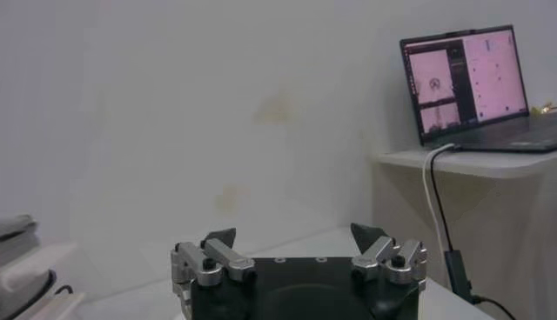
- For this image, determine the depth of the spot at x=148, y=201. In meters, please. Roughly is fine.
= 0.62
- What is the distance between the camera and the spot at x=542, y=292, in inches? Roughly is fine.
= 34
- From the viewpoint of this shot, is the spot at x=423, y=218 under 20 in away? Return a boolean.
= false
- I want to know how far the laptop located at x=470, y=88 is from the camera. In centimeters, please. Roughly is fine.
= 70
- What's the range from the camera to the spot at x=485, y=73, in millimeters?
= 721
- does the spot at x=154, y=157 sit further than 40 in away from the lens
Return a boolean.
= false
